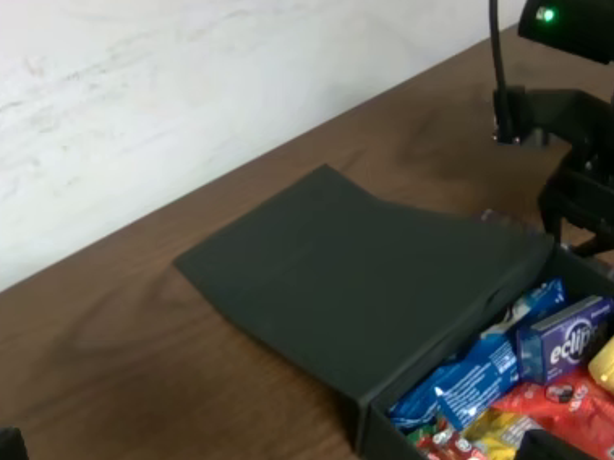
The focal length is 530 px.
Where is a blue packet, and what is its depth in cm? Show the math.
Position in the image: (472, 381)
Edge pixels: (472, 346), (508, 390)
Apparent size = √((508 - 472)² + (390 - 346)²) = 57 px
True size ≈ 3.7 cm
Depth = focal length · true size / apparent size = 530 · 3.7 / 57 = 34.4 cm
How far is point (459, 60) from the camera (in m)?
0.690
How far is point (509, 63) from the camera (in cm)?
67.7
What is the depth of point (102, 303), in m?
0.484
